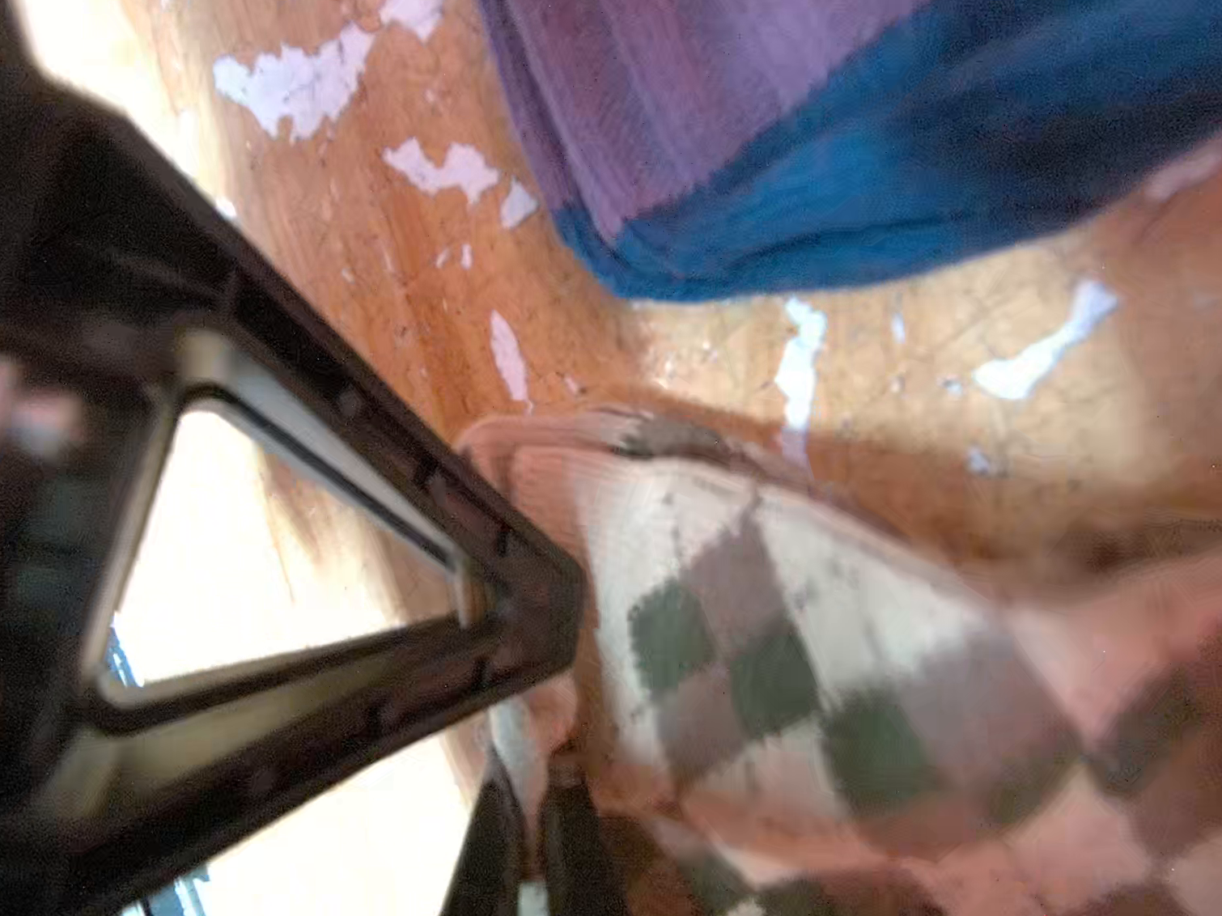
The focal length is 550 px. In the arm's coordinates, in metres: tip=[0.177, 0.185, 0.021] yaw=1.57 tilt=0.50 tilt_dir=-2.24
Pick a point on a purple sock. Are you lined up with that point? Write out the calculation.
Purple sock: pixel (740, 97)
Where the gripper would land: (545, 737)
Gap right in the image ≈ 0.029 m
Gap up in the image ≈ 0.094 m
Image right, in the arm's axes = (cos(yaw), sin(yaw)) = (cos(1.57), sin(1.57)) = (0.001, 1.000)
Image up, in the arm's axes = (-sin(yaw), cos(yaw)) = (-1.000, 0.001)
Move = gap right · image right + gap up · image up = 0.029 · (0.001, 1.000) + 0.094 · (-1.000, 0.001) = (-0.094, 0.029) m
Target = tip + move = (0.177, 0.185) + (-0.094, 0.029) = (0.083, 0.214) m
Length of the move = √((-0.094)² + 0.029²) = 0.098 m
Lined up (within 0.02 m)? 0.098 ≥ 0.02, so no
